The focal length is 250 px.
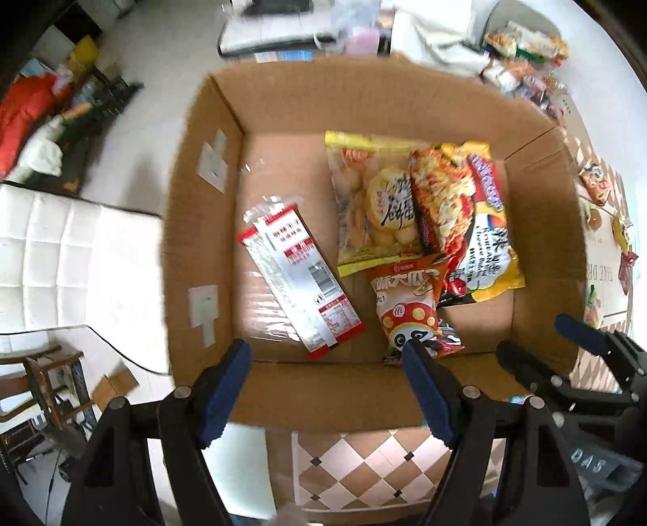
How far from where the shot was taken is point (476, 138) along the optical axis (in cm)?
19.8

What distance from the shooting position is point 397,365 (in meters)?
0.220

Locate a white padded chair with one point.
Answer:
(73, 259)

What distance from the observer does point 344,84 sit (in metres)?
0.152

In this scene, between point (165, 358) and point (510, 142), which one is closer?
point (510, 142)

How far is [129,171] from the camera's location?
0.906 meters

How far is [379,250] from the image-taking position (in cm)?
21.2

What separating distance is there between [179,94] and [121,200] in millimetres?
656

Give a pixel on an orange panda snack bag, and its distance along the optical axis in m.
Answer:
(409, 308), 0.193 m

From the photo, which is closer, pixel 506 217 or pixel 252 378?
pixel 252 378

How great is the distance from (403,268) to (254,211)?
14.7 centimetres

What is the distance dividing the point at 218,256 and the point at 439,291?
18.7 cm

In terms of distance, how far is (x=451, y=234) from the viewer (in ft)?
0.629

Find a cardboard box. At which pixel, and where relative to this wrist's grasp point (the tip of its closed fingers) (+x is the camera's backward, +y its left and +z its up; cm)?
(202, 227), offset (-4.0, 9.3, 7.2)

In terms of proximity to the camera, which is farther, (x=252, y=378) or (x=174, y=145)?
(x=174, y=145)

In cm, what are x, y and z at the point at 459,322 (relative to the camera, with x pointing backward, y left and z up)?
(-23.0, -14.0, -4.9)

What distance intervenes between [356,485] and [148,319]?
1.969 feet

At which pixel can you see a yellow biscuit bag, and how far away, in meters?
[376,202], 0.192 meters

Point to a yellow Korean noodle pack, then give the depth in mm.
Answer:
(465, 219), 188 mm

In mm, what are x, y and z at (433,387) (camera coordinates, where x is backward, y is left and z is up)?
(-76, -38, -39)

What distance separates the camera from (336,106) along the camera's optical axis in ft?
0.595

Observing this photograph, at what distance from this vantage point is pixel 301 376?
20.2 cm
